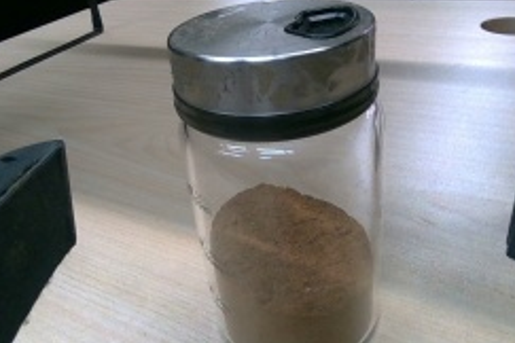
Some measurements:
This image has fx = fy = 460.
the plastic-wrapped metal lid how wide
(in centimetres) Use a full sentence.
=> The breadth of the plastic-wrapped metal lid is about 5.0cm.
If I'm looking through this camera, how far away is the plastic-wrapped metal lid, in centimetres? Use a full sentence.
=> From the lens, the plastic-wrapped metal lid is about 10.2cm away.
